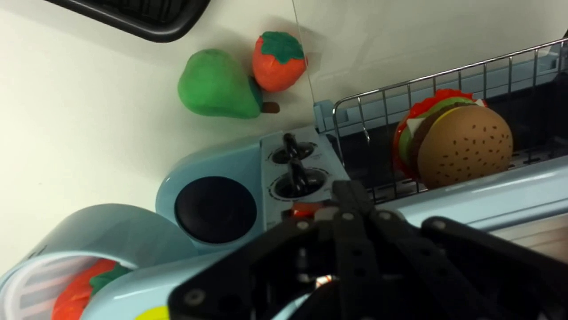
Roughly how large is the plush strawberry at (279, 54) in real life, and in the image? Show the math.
Actual span ≈ 5.2 cm
Opposite edges: (279, 32), (279, 91)
Span in the image = 91 - 32 = 59 px
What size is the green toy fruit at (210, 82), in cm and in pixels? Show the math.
Actual span ≈ 7.2 cm
Opposite edges: (179, 80), (258, 86)
Span in the image = sqrt((258 - 179)^2 + (86 - 80)^2) = 79 px
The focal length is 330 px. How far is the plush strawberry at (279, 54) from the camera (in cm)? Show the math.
Distance = focal length * actual span / span in the image = 330 * 5.2 / 59 = 29.1 cm
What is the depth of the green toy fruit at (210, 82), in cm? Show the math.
Distance = focal length * actual span / span in the image = 330 * 7.2 / 79 = 30.1 cm
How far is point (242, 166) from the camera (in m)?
0.34
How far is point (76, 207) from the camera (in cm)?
38.8
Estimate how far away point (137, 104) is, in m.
0.34
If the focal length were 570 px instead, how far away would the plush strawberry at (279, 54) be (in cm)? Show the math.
Distance = focal length * actual span / span in the image = 570 * 5.2 / 59 = 50.2 cm
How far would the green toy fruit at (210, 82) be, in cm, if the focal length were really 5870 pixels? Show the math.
Distance = focal length * actual span / span in the image = 5870 * 7.2 / 79 = 535.0 cm
